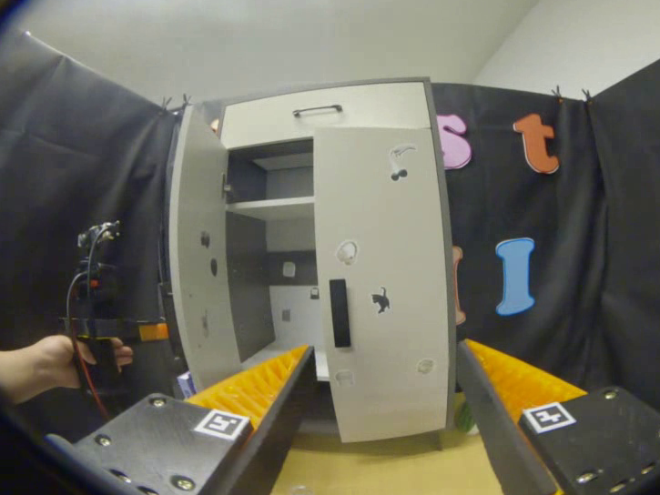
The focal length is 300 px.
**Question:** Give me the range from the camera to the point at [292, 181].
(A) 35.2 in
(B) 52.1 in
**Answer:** (A)

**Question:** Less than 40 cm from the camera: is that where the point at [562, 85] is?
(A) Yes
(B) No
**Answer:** (B)

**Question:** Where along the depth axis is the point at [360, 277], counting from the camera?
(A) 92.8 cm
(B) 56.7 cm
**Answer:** (B)

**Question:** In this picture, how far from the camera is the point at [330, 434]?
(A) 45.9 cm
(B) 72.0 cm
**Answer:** (B)

